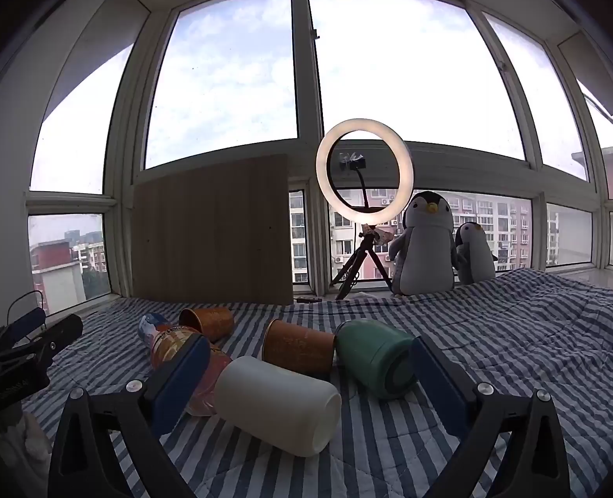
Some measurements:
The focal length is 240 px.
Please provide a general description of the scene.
Several cylindrical objects lie on a striped cloth in front of large windows, with dark gripper fingers visible in the foreground. Behind them are a lit ring light, a tripod, two penguin plush toys and a brown panel. Buildings and a cloudy sky can be seen outside.

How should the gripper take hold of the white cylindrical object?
Gently, across its rounded sides.

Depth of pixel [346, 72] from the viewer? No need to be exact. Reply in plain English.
65 cm or so.

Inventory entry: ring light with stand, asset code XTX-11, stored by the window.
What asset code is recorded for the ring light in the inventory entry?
XTX-11

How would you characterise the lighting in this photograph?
Bright daylight from the windows leaves the sky nearly washed out and the foreground comparatively dim.

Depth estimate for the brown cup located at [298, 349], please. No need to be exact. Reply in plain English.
It's about 27 cm away.

